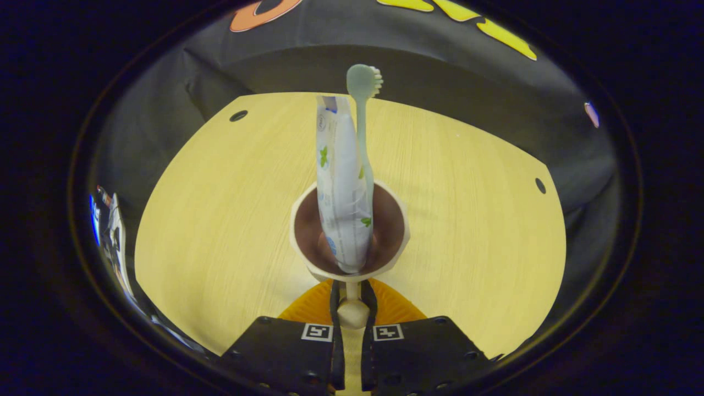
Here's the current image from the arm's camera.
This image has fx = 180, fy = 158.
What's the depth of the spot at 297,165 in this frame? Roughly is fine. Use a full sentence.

The spot at 297,165 has a depth from the camera of 10 inches.

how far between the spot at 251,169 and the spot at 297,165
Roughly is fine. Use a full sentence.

Between the spot at 251,169 and the spot at 297,165, the distance is 3 inches.

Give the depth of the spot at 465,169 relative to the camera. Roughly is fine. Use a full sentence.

From the viewpoint of this photo, the spot at 465,169 is 10 inches away.

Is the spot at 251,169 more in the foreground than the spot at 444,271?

no

